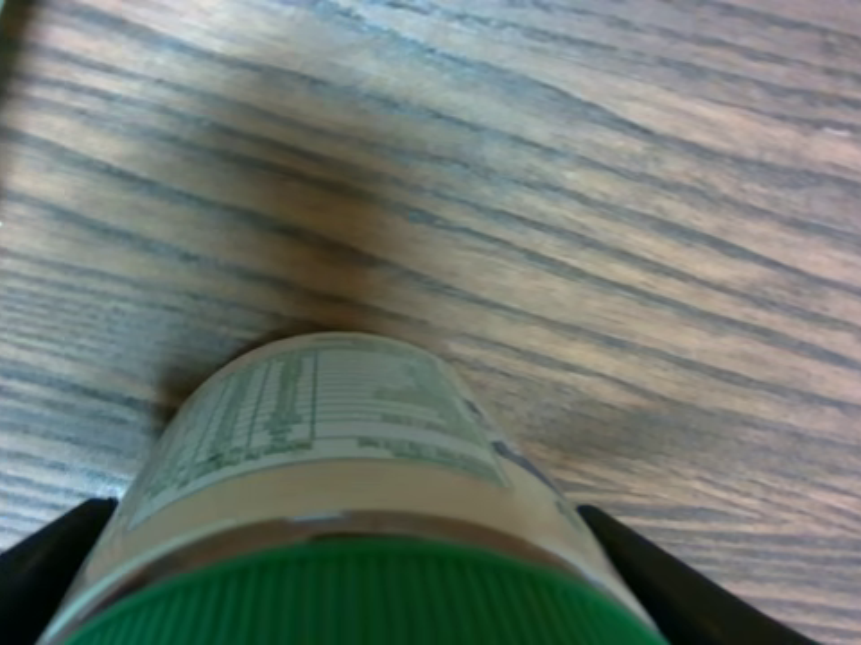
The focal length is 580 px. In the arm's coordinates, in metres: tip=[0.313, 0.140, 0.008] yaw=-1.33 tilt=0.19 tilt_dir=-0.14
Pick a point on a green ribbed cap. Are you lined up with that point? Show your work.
Green ribbed cap: pixel (413, 592)
Spot straight below the gripper: (339, 481)
Gap right in the picture ≈ 0.004 m
Gap up in the picture ≈ 0.021 m (measured in the arm's xy plane; from this camera angle, the point appears below the landing spot)
Picture right, in the arm's axes = (cos(yaw), sin(yaw)) = (cos(-1.33), sin(-1.33)) = (0.238, -0.971)
Picture up, in the arm's axes = (-sin(yaw), cos(yaw)) = (0.971, 0.238)
Move = gap right × picture right + gap up × picture up = 0.004 × (0.238, -0.971) + 0.021 × (0.971, 0.238) = (0.021, 0.001) m
Target = tip + move = (0.313, 0.140) + (0.021, 0.001) = (0.334, 0.141) m
Distance to move = √(0.021² + 0.001²) = 0.021 m
Lined up (within 0.02 m)? 0.021 ≥ 0.02, so no
